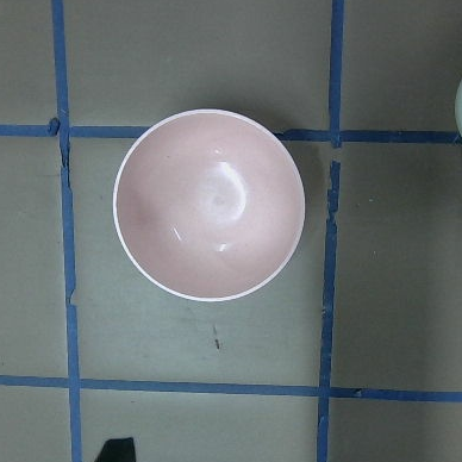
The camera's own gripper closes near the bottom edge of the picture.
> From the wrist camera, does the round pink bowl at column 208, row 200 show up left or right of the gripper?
Left.
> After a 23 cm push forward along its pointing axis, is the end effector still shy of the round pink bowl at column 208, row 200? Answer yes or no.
Yes.
